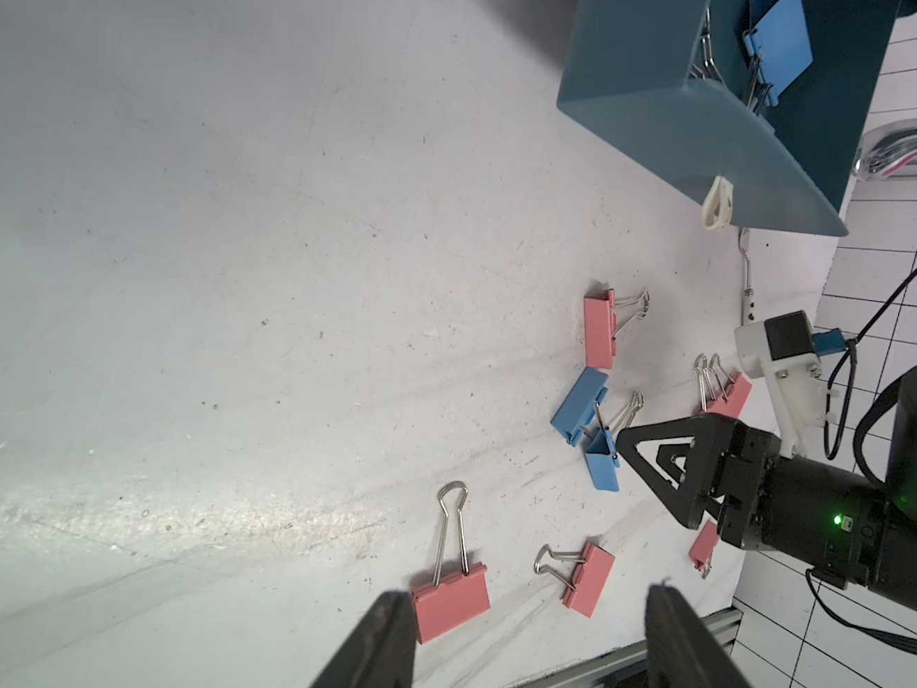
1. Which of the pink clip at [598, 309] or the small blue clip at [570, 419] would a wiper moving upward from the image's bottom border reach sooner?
the small blue clip
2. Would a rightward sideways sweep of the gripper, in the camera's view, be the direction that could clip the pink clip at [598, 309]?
yes
